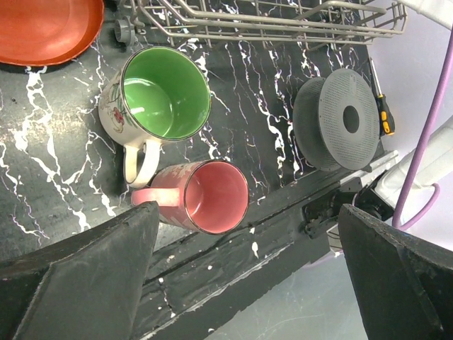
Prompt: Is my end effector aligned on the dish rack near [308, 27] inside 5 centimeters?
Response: no

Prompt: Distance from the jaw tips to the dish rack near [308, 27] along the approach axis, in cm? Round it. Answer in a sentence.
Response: Along the tool axis, the dish rack near [308, 27] sits beyond the tool tip by 34 centimeters.

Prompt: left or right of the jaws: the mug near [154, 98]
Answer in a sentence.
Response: In this image, the mug near [154, 98] sits on the gripper's left.

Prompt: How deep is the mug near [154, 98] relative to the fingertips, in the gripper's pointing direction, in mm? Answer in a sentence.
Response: The along-axis distance from the fingertips to the mug near [154, 98] works out to 256 millimeters.

